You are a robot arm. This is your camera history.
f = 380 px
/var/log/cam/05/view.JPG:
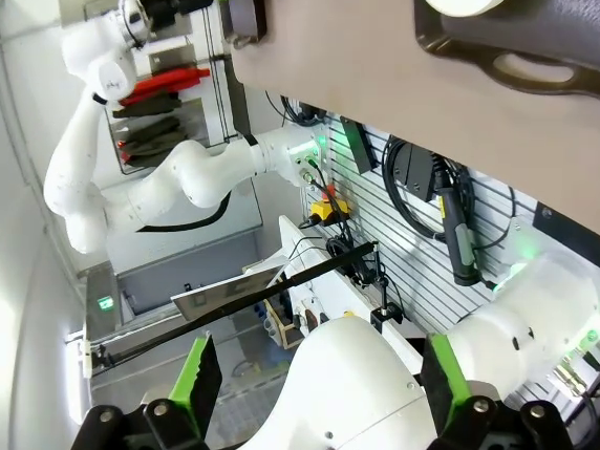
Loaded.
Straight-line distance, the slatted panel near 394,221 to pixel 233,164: 0.447m.
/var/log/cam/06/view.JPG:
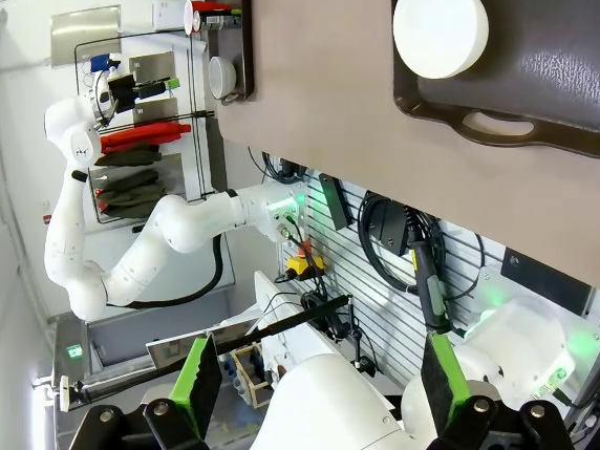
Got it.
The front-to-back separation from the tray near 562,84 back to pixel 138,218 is 4.101m.
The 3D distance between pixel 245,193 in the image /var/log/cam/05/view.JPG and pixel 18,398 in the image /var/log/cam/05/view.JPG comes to 3.593m.
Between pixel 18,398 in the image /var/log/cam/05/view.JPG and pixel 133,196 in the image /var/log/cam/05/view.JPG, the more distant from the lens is pixel 18,398 in the image /var/log/cam/05/view.JPG.
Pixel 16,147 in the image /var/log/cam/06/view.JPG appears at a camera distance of 3.184m.
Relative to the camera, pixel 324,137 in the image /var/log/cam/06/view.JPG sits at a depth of 0.656m.
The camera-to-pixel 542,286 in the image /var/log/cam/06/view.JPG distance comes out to 0.464m.
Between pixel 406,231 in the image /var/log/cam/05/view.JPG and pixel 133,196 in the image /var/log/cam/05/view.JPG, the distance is 0.676m.
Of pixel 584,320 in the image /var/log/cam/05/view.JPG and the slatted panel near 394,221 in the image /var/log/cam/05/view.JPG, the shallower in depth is pixel 584,320 in the image /var/log/cam/05/view.JPG.
